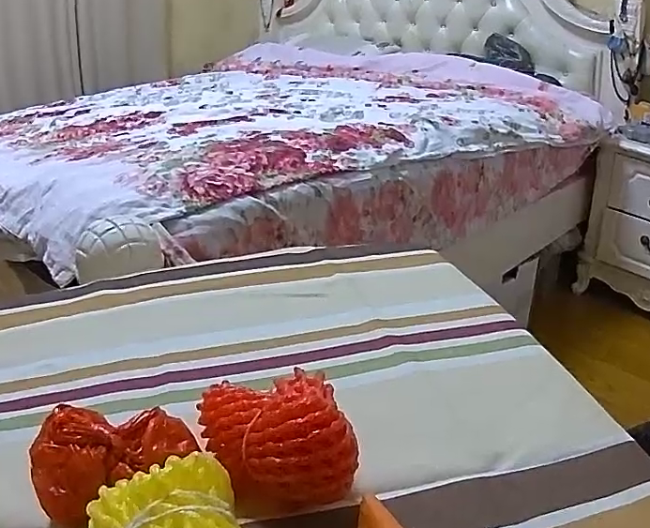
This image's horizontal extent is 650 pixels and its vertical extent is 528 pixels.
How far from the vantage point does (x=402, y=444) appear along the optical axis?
0.872ft

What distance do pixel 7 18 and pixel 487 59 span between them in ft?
7.178

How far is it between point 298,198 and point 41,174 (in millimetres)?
366

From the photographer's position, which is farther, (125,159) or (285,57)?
(285,57)

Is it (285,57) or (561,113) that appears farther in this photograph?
(285,57)

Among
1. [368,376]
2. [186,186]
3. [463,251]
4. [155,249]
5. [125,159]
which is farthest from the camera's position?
[463,251]

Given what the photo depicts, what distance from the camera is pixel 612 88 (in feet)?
6.185

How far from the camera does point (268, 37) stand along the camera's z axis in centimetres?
289.7

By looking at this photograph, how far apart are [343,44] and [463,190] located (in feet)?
5.259

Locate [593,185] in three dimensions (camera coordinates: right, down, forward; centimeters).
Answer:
(88.3, -29.9, 176.6)

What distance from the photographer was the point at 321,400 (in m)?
0.230

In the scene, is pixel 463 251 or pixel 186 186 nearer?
pixel 186 186

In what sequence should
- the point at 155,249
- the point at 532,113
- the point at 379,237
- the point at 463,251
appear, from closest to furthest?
the point at 155,249 → the point at 379,237 → the point at 463,251 → the point at 532,113

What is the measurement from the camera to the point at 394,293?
41.0cm

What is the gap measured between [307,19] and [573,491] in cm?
284.0

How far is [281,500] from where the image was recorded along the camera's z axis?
0.217m

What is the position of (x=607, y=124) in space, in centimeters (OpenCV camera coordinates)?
(85.6, -46.9, 159.2)

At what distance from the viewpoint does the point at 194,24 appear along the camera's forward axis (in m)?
3.202

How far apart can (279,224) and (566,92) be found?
1333 millimetres

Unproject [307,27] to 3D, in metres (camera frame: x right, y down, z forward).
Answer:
(-0.076, -1.207, 2.743)

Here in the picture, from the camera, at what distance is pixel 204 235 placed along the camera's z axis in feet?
2.184

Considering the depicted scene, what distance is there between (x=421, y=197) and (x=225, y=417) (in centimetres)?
81.6

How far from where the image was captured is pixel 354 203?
0.863 m
